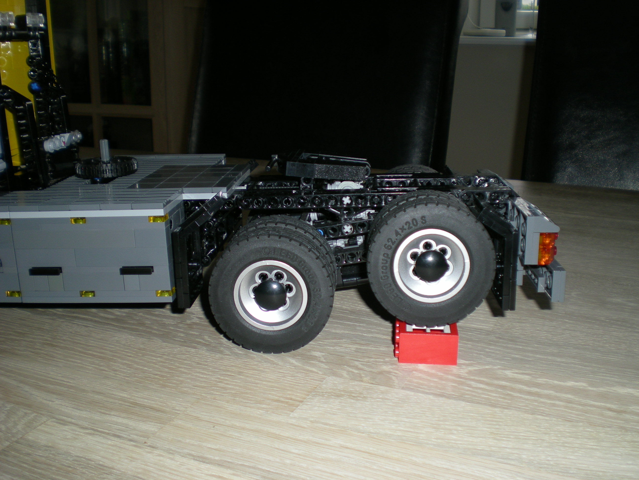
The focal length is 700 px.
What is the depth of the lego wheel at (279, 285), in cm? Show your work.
Edges: (271, 216), (271, 352)
Physical size ≈ 7.0 cm
Size in the image = 352 − 216 = 136 px
Depth = focal length × physical size / size in the image = 700 × 7.0 / 136 = 36.0 cm
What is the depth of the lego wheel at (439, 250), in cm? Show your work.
Edges: (430, 190), (430, 326)
Physical size ≈ 7.1 cm
Size in the image = 326 − 190 = 136 px
Depth = focal length × physical size / size in the image = 700 × 7.1 / 136 = 36.5 cm
